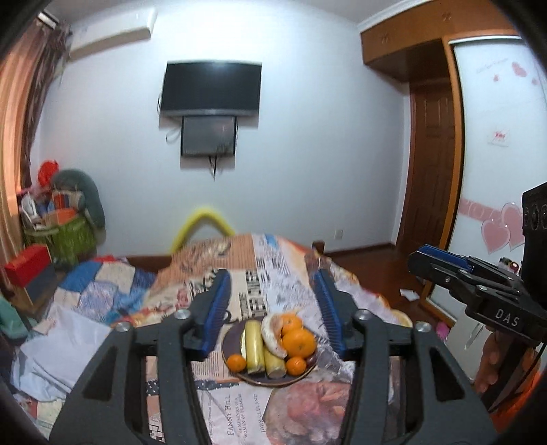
> Is there a dark round plate in view? (Y/N)
Y
> At which pixel can you see a wooden door, and how far away, in m?
(431, 164), 1.674 metres
> Does this frame include the bedspread? (Y/N)
Y
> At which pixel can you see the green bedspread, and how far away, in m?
There isn't a green bedspread in this view.
